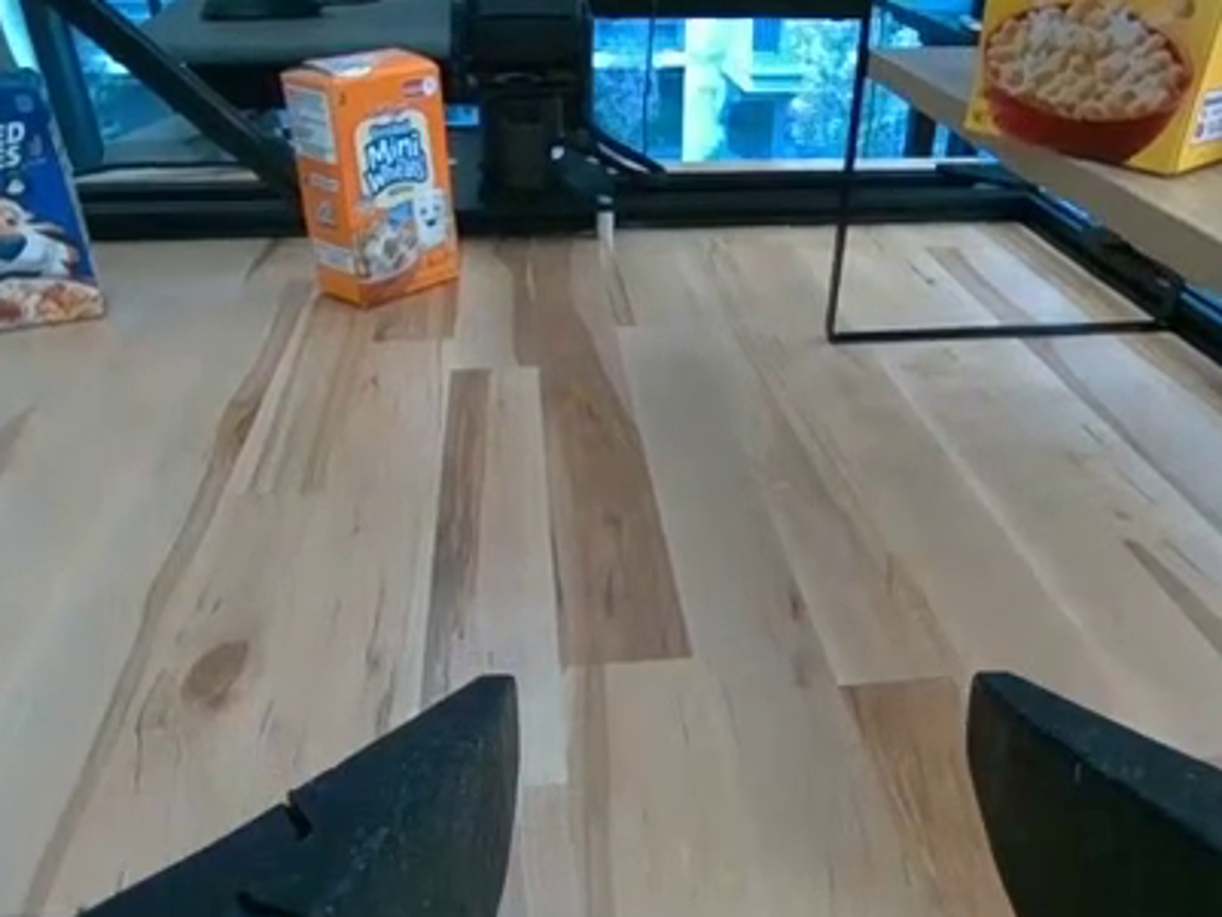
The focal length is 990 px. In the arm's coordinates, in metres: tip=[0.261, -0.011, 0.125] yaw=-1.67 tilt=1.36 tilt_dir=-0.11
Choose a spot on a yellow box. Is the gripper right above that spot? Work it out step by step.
Yellow box: pixel (1119, 74)
Spot straight below the gripper: below the image
Offset right in the image ≈ 0.120 m
Offset up in the image ≈ 0.227 m
Image right, in the arm's axes = (cos(yaw), sin(yaw)) = (cos(-1.67), sin(-1.67)) = (-0.099, -0.995)
Image up, in the arm's axes = (-sin(yaw), cos(yaw)) = (0.995, -0.099)
Move = offset right · image right + offset up · image up = 0.120 · (-0.099, -0.995) + 0.227 · (0.995, -0.099) = (0.214, -0.142) m
New position = tip + move = (0.261, -0.011) + (0.214, -0.142) = (0.475, -0.153) m
Distance to move = √(0.214² + (-0.142)²) = 0.257 m
Lined up (within 0.02 m)? 0.257 ≥ 0.02, so no
